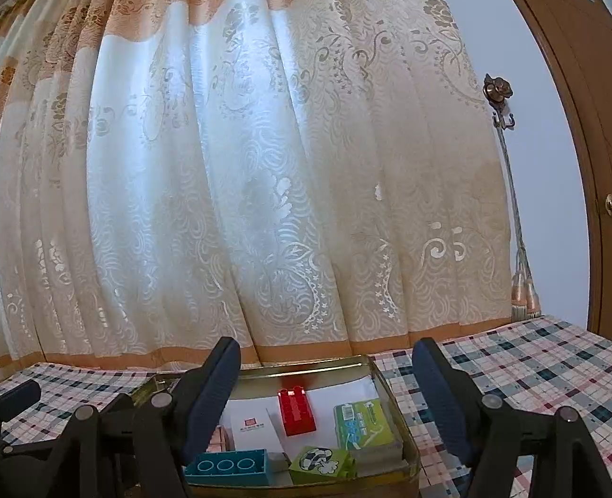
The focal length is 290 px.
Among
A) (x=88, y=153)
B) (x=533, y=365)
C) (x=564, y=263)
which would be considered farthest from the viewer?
(x=88, y=153)

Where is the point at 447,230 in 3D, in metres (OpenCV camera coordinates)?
(0.212, -0.030, 0.403)

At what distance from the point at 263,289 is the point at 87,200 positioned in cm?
37.5

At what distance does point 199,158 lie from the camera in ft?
1.384

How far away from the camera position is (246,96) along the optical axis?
1.346 ft

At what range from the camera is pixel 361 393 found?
30.3 cm

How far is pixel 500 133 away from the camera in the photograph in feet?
1.493

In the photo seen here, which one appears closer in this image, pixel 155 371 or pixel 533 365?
pixel 533 365

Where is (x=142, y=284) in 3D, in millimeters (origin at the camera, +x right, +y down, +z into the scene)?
(-302, 61, 475)

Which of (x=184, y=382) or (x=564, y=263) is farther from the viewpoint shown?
(x=564, y=263)

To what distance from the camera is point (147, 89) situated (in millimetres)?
468

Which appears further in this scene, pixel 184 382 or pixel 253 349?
pixel 253 349

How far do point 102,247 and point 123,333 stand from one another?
161 mm

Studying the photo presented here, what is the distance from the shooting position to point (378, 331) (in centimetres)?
43.7

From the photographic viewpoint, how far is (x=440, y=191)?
1.306 feet

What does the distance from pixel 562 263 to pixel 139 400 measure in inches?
27.86

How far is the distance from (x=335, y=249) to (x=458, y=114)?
29.7 centimetres

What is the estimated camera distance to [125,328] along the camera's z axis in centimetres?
44.5

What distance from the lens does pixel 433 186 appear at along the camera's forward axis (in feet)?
1.306

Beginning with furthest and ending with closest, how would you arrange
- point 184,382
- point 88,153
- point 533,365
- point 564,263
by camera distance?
1. point 88,153
2. point 564,263
3. point 533,365
4. point 184,382

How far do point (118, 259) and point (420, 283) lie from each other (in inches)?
20.16

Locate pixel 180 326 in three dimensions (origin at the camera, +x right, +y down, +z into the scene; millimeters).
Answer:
(-223, 132, 467)

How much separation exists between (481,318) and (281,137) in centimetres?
44.0
